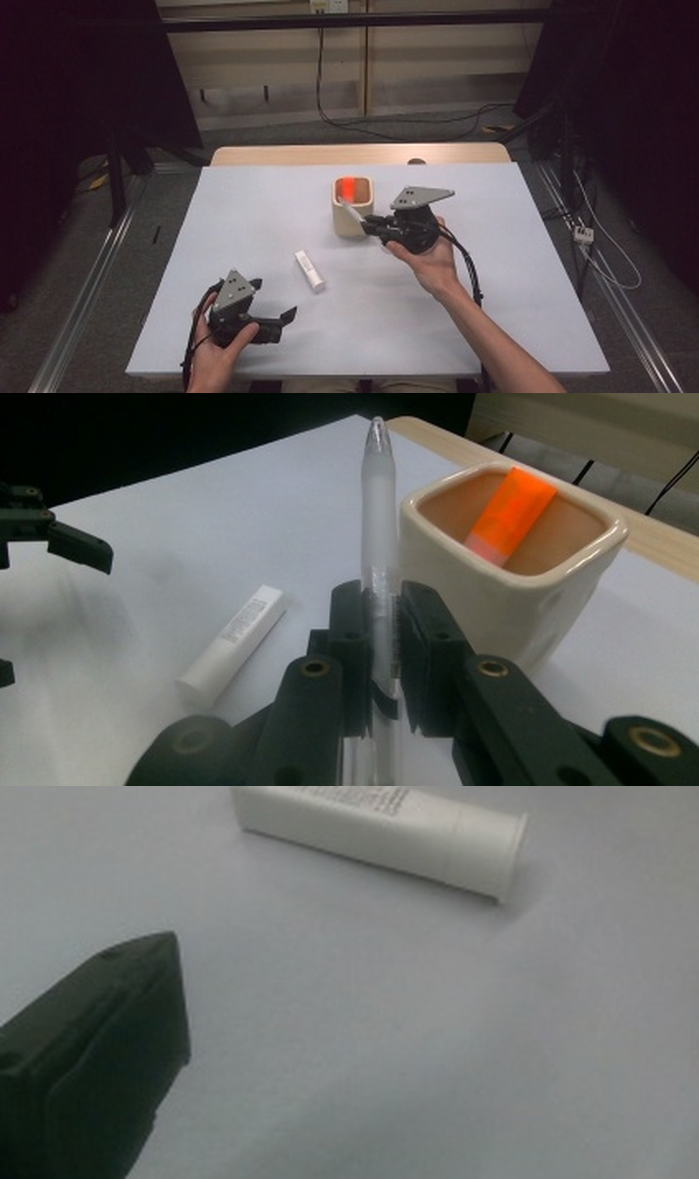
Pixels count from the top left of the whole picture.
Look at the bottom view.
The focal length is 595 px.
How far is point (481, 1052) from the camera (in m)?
0.148
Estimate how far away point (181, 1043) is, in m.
0.086
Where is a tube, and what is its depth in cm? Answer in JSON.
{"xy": [377, 823], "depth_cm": 17.1}
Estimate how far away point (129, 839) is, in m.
0.187
